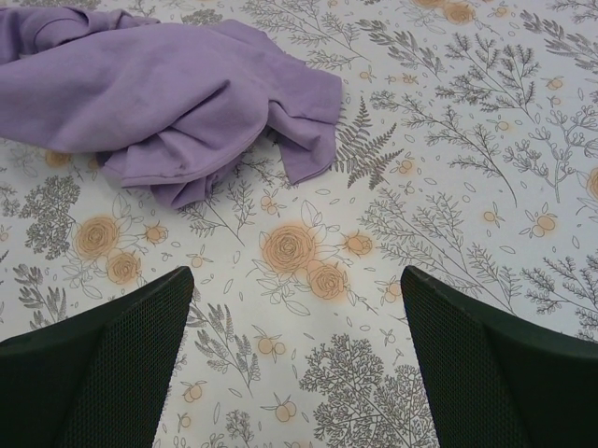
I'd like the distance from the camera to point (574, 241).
0.278 m or so.
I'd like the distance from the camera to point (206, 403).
0.263 m or so.
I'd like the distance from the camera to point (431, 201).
0.301 m or so.
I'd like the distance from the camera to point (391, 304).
0.275 m or so.
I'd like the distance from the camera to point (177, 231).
0.315 m or so.
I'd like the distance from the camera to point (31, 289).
0.309 m or so.
